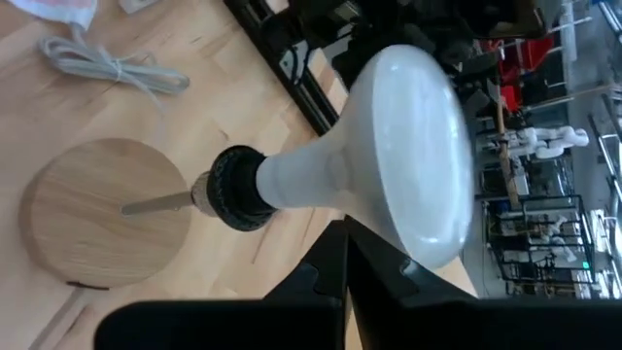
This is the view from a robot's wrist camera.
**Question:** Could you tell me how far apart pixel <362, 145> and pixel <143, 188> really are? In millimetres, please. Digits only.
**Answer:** 265

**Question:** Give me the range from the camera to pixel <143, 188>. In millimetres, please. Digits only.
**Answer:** 309

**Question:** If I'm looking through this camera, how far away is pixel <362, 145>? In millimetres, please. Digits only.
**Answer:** 126

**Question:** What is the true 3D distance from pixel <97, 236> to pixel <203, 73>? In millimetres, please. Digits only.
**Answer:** 242

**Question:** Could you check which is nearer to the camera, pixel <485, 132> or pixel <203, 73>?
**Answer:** pixel <203, 73>

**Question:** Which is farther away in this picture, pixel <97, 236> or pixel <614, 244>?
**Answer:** pixel <614, 244>

